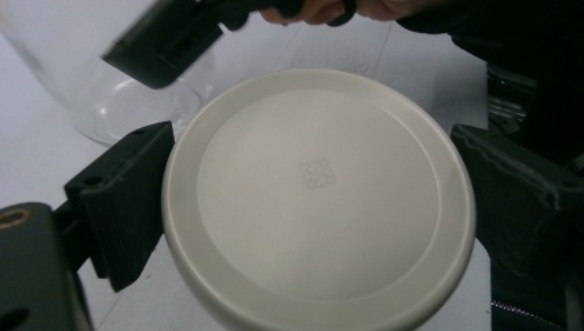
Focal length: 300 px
(1) Is it point (156, 283) or the lid at pixel (317, 200) that's closer to the camera? Reply in plain English.
Solution: The lid at pixel (317, 200), it seems.
(2) State how much farther from the camera point (416, 58) is than point (126, 144). Reply in plain English.
Solution: Point (416, 58) is farther by 9.3 inches.
(3) I need the actual distance from the lid at pixel (317, 200) to point (156, 283), not the on-screen one. Reply in plain English.
Solution: My estimate is 5.6 inches.
